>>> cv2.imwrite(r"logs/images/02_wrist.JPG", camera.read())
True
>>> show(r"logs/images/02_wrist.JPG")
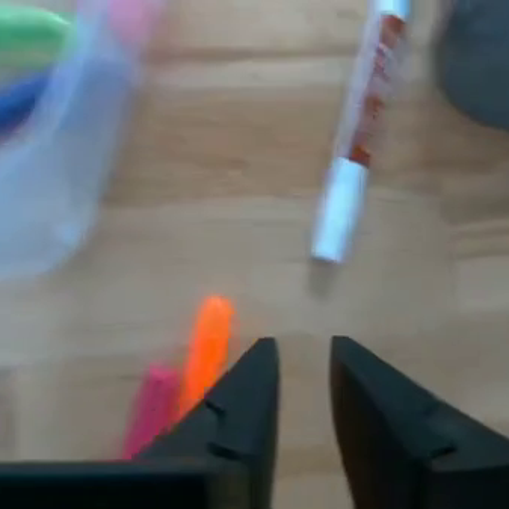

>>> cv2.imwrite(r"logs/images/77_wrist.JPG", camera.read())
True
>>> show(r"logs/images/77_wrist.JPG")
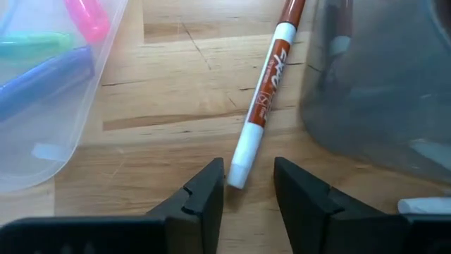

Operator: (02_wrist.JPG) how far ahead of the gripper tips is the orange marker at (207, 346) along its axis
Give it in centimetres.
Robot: Projected onto the approach axis, the distance from the fingertips to the orange marker at (207, 346) comes to 3.4 cm.
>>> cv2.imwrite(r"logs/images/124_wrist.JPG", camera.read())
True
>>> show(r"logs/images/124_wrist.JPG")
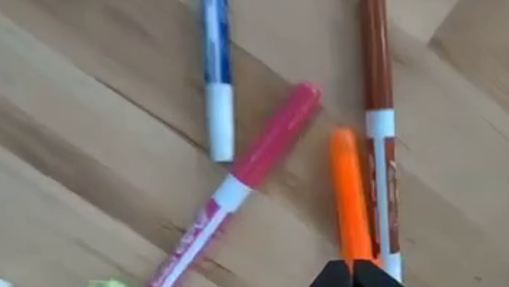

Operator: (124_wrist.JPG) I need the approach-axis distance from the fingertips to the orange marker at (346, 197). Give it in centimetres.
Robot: Projected onto the approach axis, the distance from the fingertips to the orange marker at (346, 197) comes to 8.2 cm.
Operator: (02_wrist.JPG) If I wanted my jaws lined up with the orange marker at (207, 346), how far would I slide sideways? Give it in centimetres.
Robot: To line the gripper up with the orange marker at (207, 346), it needs to move 2.6 cm left.
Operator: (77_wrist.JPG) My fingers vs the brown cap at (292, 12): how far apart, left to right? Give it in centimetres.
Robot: For the fingers to line up with the brown cap at (292, 12), the hand should shift 2.6 cm right.
